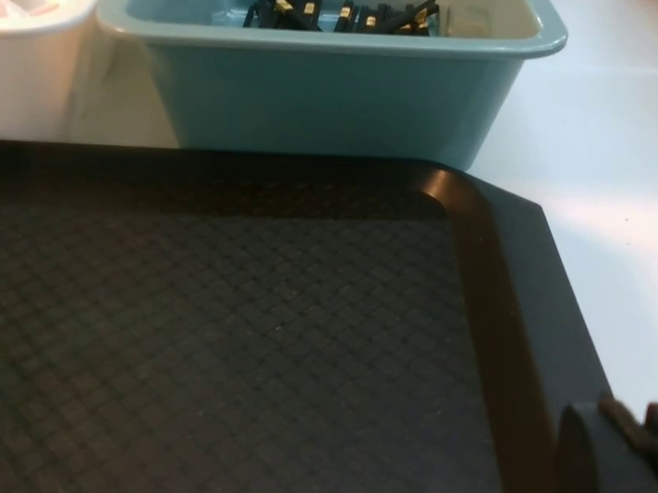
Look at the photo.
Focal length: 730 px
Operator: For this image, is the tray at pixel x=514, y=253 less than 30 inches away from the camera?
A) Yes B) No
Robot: A
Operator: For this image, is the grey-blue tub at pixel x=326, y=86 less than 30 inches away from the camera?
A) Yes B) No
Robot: A
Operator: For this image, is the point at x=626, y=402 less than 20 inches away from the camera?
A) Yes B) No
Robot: A
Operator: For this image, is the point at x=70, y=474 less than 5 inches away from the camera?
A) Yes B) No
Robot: B
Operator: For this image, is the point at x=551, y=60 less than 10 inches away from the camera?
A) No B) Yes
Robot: A
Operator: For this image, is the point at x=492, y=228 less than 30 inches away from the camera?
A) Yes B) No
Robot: A
